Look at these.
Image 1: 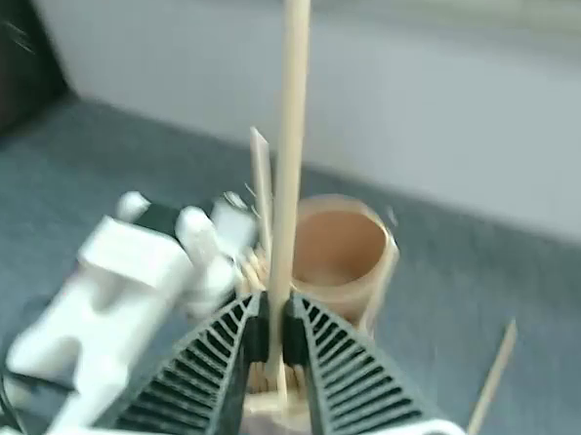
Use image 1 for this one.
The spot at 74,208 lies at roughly 56.7 cm from the camera.
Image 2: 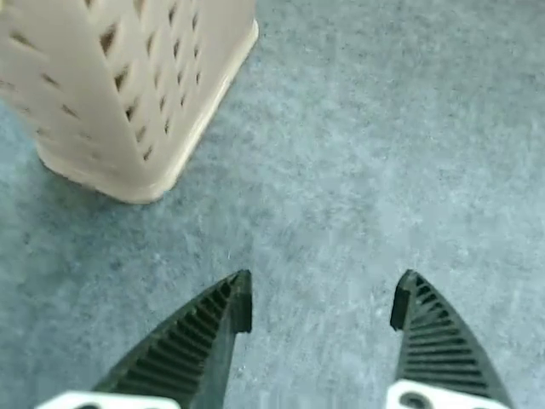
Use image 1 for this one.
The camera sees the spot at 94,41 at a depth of 68.3 cm.
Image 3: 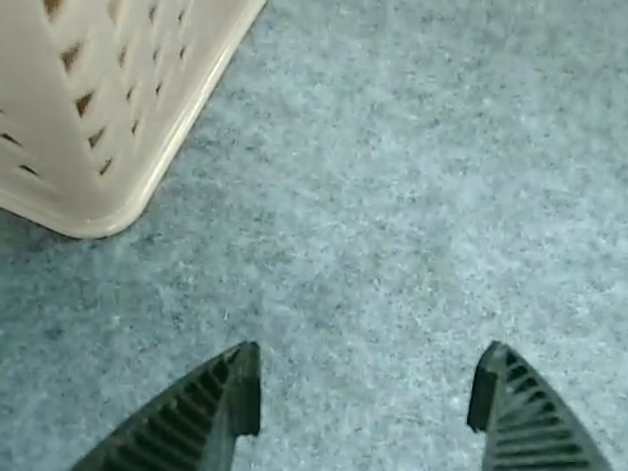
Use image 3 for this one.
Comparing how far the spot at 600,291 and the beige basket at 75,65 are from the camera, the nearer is the beige basket at 75,65.
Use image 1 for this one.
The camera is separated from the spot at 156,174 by 60.3 cm.
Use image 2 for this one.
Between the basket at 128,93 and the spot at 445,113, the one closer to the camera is the basket at 128,93.
